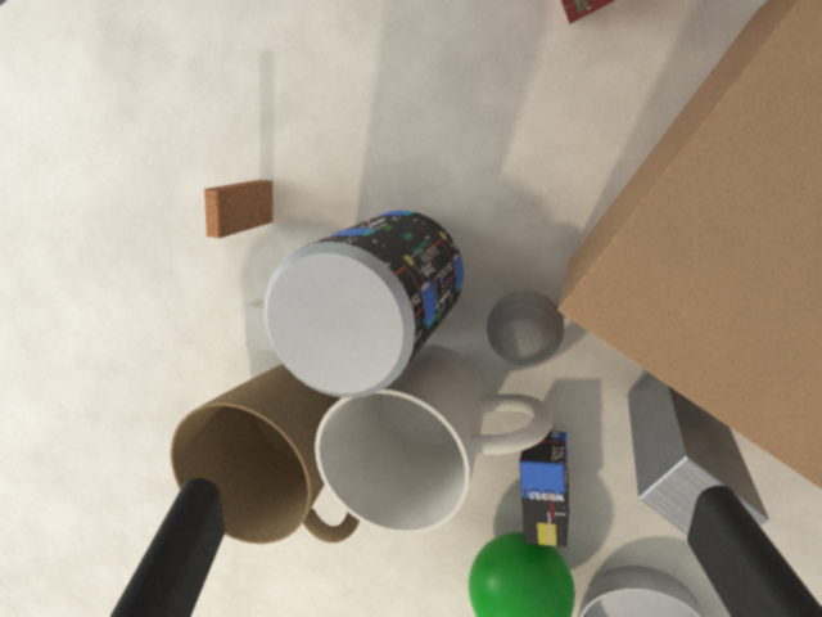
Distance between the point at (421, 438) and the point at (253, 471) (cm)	12 centimeters
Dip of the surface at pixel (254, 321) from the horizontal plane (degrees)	0 deg
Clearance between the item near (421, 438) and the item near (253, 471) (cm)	1 centimeter
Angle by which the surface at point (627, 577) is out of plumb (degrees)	8 deg
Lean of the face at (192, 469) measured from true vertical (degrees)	5 deg
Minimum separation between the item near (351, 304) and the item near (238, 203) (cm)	6 centimeters
